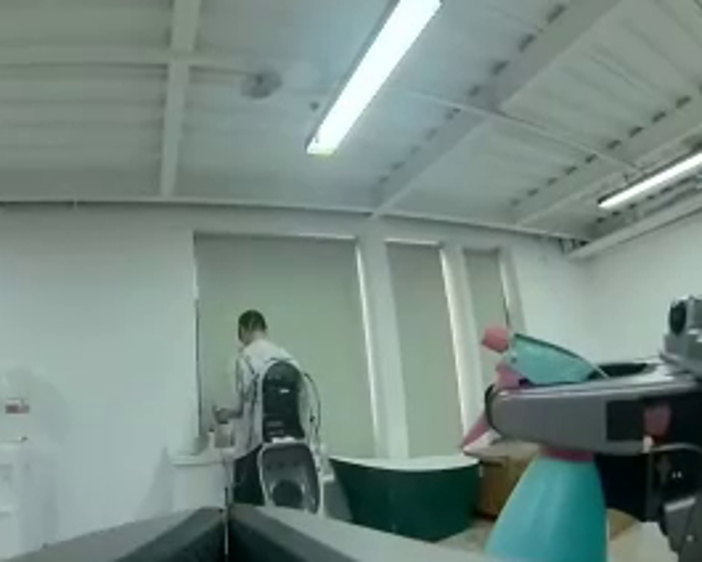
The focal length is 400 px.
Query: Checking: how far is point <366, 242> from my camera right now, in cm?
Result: The depth is 372.1 cm.
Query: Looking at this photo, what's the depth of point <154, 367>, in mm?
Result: 2540 mm.
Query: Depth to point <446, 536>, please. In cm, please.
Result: 271.7 cm.
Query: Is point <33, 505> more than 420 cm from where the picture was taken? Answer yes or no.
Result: No
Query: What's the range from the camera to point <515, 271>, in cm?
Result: 446.8 cm, roughly.
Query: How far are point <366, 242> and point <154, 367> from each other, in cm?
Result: Somewhere around 214.6 cm.
